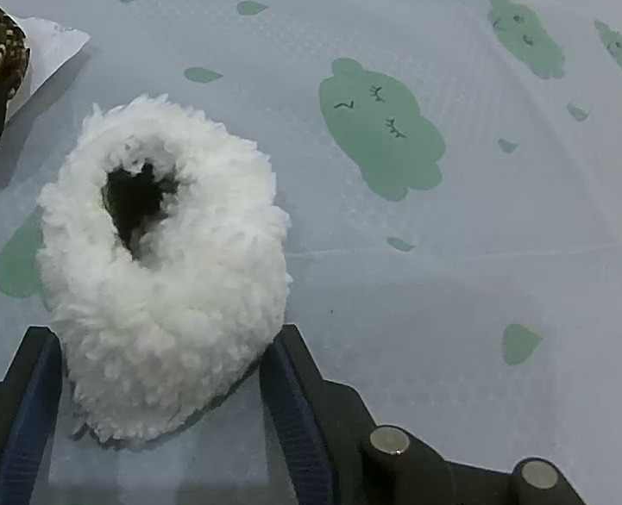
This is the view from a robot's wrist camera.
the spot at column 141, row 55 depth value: 184 millimeters.
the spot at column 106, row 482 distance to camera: 103 millimeters.
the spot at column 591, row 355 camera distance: 149 millimeters.
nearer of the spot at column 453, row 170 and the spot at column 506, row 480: The spot at column 506, row 480.
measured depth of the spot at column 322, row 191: 162 millimeters.
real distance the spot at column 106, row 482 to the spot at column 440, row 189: 132 millimeters.
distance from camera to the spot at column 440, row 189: 173 millimeters.
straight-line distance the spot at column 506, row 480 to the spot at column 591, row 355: 86 millimeters.
